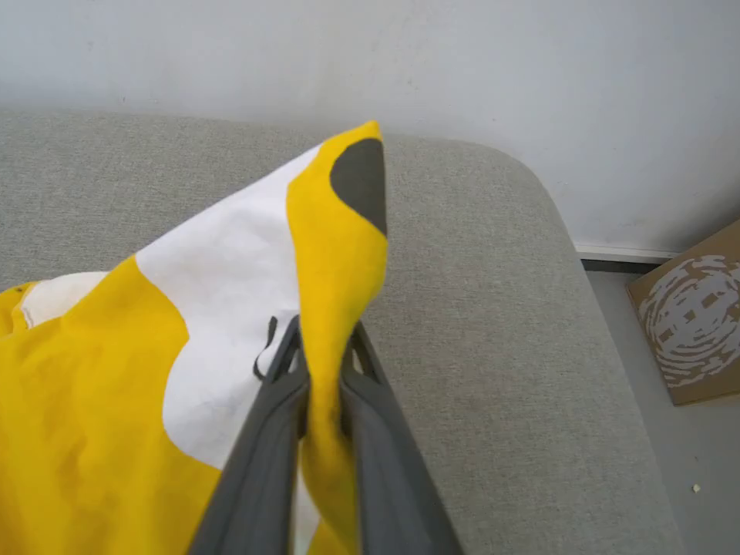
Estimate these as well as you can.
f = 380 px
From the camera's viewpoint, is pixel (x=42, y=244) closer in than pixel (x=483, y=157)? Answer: yes
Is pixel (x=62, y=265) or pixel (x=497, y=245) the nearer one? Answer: Pixel (x=62, y=265), by the look of it.
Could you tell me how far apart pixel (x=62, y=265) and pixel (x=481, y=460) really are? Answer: About 278 millimeters, straight-line.
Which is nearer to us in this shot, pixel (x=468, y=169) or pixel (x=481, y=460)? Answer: Pixel (x=481, y=460), I think.
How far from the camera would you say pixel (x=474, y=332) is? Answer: Roughly 269 millimeters.
